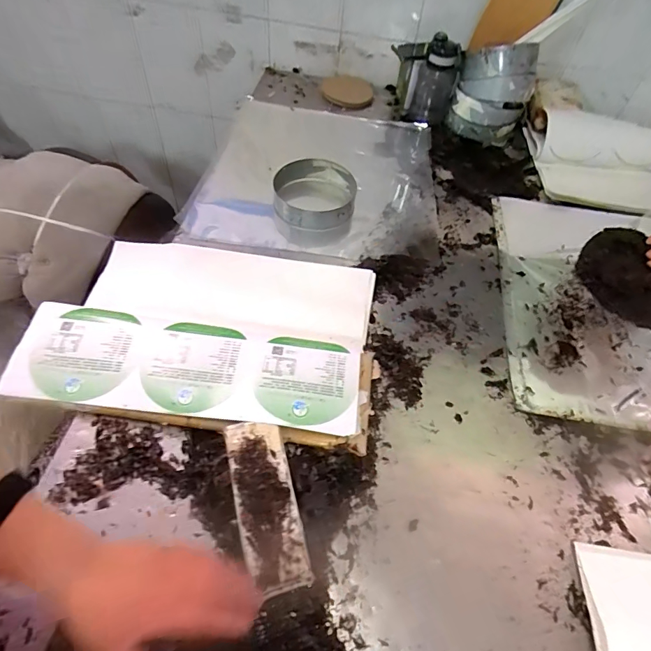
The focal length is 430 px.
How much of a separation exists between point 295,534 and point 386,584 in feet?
0.408

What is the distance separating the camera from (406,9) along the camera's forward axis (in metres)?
1.162

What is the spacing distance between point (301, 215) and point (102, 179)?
0.669 m

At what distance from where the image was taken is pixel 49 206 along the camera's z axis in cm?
105.7

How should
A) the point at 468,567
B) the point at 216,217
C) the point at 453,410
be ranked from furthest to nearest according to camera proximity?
1. the point at 216,217
2. the point at 453,410
3. the point at 468,567

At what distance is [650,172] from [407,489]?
38.51 inches

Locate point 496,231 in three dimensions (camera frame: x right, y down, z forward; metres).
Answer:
(0.356, -0.195, 0.885)

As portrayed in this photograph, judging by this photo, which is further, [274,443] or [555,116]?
[555,116]

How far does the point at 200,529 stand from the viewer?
0.530 metres

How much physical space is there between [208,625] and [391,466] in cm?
30.8

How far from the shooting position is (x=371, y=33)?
47.26 inches

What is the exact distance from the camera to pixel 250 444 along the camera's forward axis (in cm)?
55.1

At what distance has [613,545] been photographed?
1.799 ft

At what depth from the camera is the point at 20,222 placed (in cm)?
102.7

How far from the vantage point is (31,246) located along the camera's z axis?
3.289ft

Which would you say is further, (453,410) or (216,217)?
(216,217)

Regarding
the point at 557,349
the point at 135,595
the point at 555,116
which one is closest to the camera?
the point at 135,595

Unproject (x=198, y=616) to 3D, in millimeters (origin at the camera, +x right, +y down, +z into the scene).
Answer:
(-106, 244, 357)

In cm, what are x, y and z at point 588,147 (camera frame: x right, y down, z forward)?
(63.7, -43.0, 103.2)

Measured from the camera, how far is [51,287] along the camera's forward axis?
1011 millimetres

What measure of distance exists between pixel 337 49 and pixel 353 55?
0.049 meters

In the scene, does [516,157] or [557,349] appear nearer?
[557,349]

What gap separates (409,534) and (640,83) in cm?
128.2
